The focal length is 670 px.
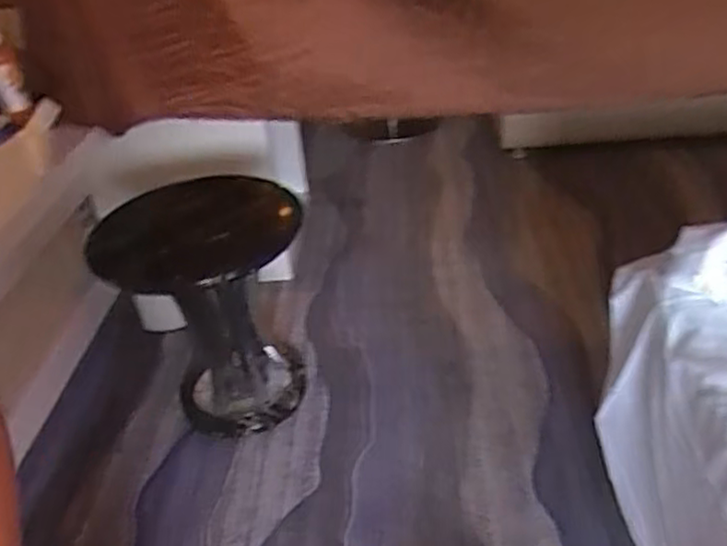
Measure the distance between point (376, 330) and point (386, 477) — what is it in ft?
1.72

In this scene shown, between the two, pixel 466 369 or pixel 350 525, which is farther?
pixel 466 369

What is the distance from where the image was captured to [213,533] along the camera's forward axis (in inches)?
55.84

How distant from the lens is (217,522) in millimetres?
1436

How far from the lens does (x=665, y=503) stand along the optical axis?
114.2 centimetres

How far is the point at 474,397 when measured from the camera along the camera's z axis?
1689 mm

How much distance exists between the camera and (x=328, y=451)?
5.165 ft

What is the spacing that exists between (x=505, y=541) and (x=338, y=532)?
0.34m

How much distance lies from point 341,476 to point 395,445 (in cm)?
15.8

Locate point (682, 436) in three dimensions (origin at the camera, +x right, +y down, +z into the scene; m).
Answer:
(0.519, 0.266, 1.087)

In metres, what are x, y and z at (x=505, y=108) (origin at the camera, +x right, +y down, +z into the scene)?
(0.368, -0.426, 1.731)

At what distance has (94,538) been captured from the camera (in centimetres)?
141.2

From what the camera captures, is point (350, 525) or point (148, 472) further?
point (148, 472)

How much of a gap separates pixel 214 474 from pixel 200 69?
3.146 feet

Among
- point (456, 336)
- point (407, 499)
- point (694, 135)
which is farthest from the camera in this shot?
point (694, 135)

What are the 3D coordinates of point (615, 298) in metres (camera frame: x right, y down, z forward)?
(0.490, 0.049, 1.297)

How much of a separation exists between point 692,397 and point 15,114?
147.4 cm

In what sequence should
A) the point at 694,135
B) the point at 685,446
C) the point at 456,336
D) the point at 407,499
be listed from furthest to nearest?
the point at 694,135
the point at 456,336
the point at 407,499
the point at 685,446

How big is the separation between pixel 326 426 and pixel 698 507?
86.6 centimetres

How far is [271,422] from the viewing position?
165.7cm

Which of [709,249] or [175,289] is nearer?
[709,249]

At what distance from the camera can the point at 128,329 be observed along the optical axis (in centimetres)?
193.4

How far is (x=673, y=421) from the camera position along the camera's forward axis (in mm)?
1112
